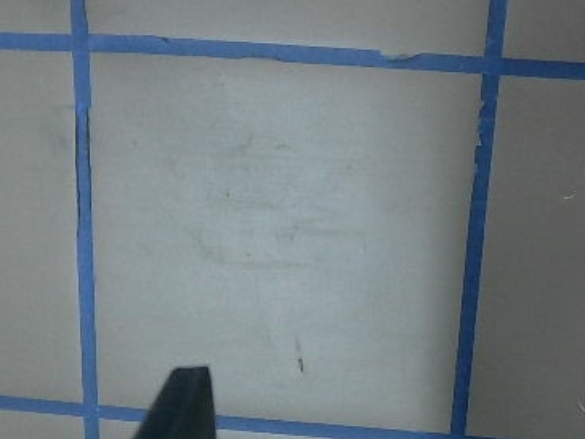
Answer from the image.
> Estimate depth: point (356, 337). In cm, please. No need to be exact. Digits only.
47
> Less than 20 cm from the camera: is that where point (556, 50) is?
No.
> Please report the distance between the lens and point (528, 271). In cm, please. No need to be exact. Digits only.
44
